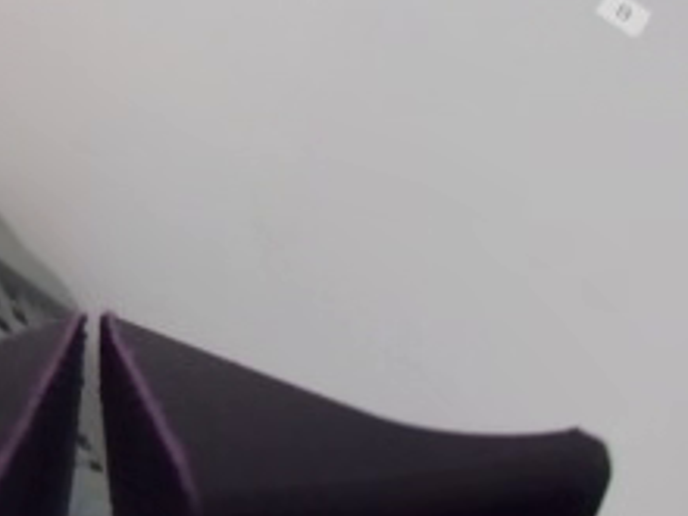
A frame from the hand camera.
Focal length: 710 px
Question: What depth would a depth sensor at the camera report for the point at <339, 329>? I need it in cm. Digits only.
Answer: 20.7

Question: What depth would a depth sensor at the camera report for the point at <661, 229>? I need it in cm. Digits only.
Answer: 21.1

Question: What depth would a depth sensor at the camera report for the point at <598, 370>? I need it in cm. Digits only.
Answer: 19.9

Question: What depth would a depth sensor at the camera report for the point at <86, 7>? I need it in cm. Digits only.
Answer: 25.3

Question: What depth would a depth sensor at the camera report for the point at <411, 395>? I need it in cm. Digits only.
Answer: 20.0

Question: What depth would a depth sensor at the camera report for the point at <561, 276>? I need it in cm. Digits only.
Answer: 20.9

